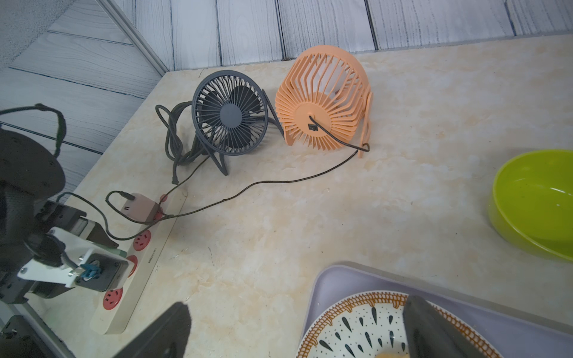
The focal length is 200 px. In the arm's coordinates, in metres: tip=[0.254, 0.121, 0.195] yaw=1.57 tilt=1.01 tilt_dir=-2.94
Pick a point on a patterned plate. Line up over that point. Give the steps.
Patterned plate: at (356, 328)
Where the gripper would land: (330, 312)
Error right in the image ≈ 0.025 m
Error up in the image ≈ -0.015 m
Image right, in the arm's axes = (cos(yaw), sin(yaw)) = (cos(1.57), sin(1.57)) = (0.001, 1.000)
Image up, in the arm's axes = (-sin(yaw), cos(yaw)) = (-1.000, 0.001)
Move = error right · image right + error up · image up = 0.025 · (0.001, 1.000) + (-0.015) · (-1.000, 0.001) = (0.015, 0.025) m
Target = tip + move = (0.254, 0.121) + (0.015, 0.025) = (0.269, 0.146) m
Length of the move = √(0.015² + 0.025²) = 0.029 m
Lined up to begin with (within 0.02 m)? 0.029 ≥ 0.02, so no
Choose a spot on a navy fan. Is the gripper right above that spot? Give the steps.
Navy fan: at (229, 112)
Where the gripper would land: (330, 312)
Error right in the image ≈ -0.137 m
Error up in the image ≈ 0.280 m
Image right, in the arm's axes = (cos(yaw), sin(yaw)) = (cos(1.57), sin(1.57)) = (0.001, 1.000)
Image up, in the arm's axes = (-sin(yaw), cos(yaw)) = (-1.000, 0.001)
Move = error right · image right + error up · image up = -0.137 · (0.001, 1.000) + 0.280 · (-1.000, 0.001) = (-0.280, -0.137) m
Target = tip + move = (0.254, 0.121) + (-0.280, -0.137) = (-0.026, -0.016) m
Length of the move = √((-0.280)² + (-0.137)²) = 0.312 m
Lined up (within 0.02 m)? 0.312 ≥ 0.02, so no
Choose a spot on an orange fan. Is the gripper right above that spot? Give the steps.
Orange fan: at (322, 98)
Where the gripper would land: (330, 312)
Error right in the image ≈ 0.022 m, after correcting for the viewing angle (in raw pixels, the point is left of the landing spot)
Error up in the image ≈ 0.249 m
Image right, in the arm's axes = (cos(yaw), sin(yaw)) = (cos(1.57), sin(1.57)) = (0.001, 1.000)
Image up, in the arm's axes = (-sin(yaw), cos(yaw)) = (-1.000, 0.001)
Move = error right · image right + error up · image up = 0.022 · (0.001, 1.000) + 0.249 · (-1.000, 0.001) = (-0.249, 0.022) m
Target = tip + move = (0.254, 0.121) + (-0.249, 0.022) = (0.005, 0.143) m
Length of the move = √((-0.249)² + 0.022²) = 0.250 m
Lined up (within 0.02 m)? 0.250 ≥ 0.02, so no
